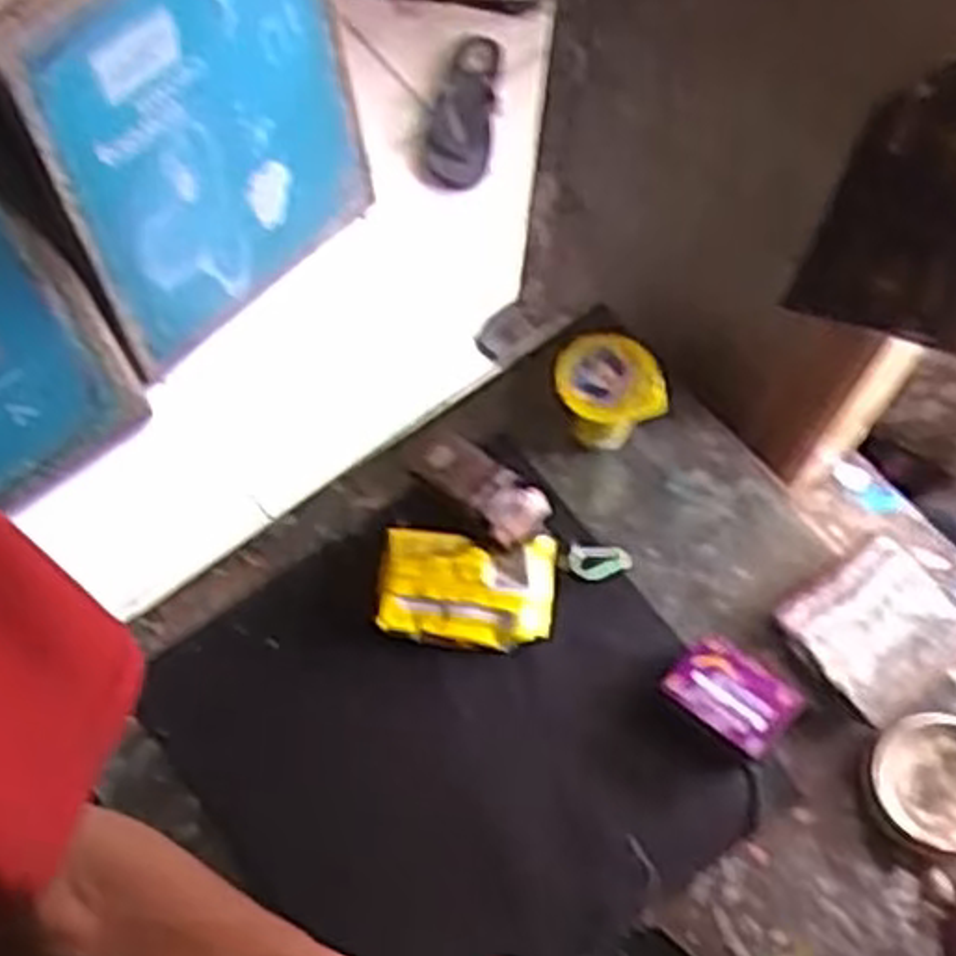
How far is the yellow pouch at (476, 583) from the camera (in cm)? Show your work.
Endpoints: (376, 589), (555, 589)
Physical span ≈ 13.9 cm
Apparent span = 555 − 376 = 179 px
Focal length ≈ 1230 px
Distance from the camera = focal length × physical span / apparent span = 1230 × 13.9 / 179 = 95.5 cm
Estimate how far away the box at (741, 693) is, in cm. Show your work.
Endpoints: (682, 656), (784, 732)
Physical span ≈ 9.5 cm
Apparent span = √((784 − 682)² + (732 − 656)²) = 127 px
Distance from the camera = focal length × physical span / apparent span = 1230 × 9.5 / 127 = 92.0 cm
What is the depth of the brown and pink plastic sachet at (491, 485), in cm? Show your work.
Endpoints: (432, 440), (537, 535)
Physical span ≈ 11.3 cm
Apparent span = √((537 − 432)² + (535 − 440)²) = 142 px
Distance from the camera = focal length × physical span / apparent span = 1230 × 11.3 / 142 = 97.9 cm
